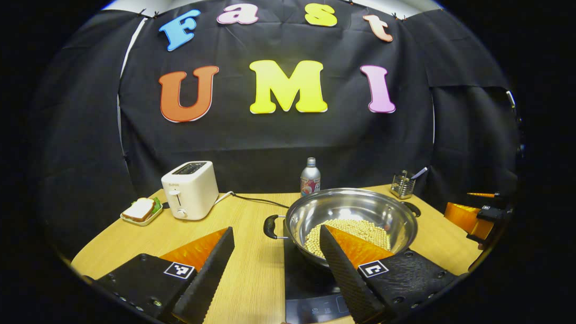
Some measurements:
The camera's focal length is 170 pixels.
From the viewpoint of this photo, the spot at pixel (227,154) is 71.3 cm away.
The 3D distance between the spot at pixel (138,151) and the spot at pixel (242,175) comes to 57.4 cm.
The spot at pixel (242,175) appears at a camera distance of 74.2 cm.
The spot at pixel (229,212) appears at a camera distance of 49.8 cm.
